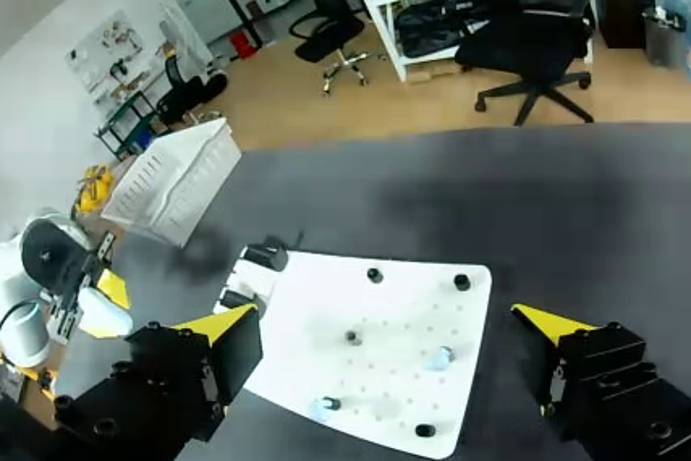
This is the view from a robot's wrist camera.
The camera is 26 centimetres above the table.
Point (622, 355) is 17 centimetres above the table.
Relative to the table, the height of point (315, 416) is 0 centimetres.
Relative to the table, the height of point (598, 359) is 17 centimetres.
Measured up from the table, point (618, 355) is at 17 centimetres.
